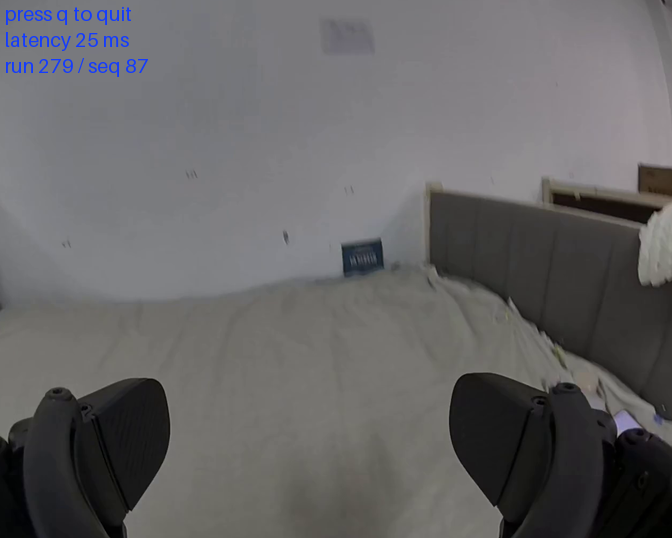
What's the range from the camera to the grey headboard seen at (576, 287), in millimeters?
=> I'd estimate 528 millimetres.
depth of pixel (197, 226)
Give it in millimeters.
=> Close to 1086 millimetres.
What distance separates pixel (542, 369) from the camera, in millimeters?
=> Roughly 524 millimetres from the viewpoint.
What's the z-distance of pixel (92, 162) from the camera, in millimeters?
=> Depth: 897 millimetres.
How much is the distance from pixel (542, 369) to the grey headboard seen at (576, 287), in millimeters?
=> ~189 millimetres
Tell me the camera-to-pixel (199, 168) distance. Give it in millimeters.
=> 1024 millimetres, roughly.
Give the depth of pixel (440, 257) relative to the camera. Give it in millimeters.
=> Maybe 1124 millimetres.
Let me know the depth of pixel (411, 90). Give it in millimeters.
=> Roughly 1119 millimetres from the viewpoint.
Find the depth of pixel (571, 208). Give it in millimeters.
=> I'd estimate 1284 millimetres.
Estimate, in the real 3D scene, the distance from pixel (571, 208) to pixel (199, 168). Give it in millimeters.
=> Straight line: 1797 millimetres.
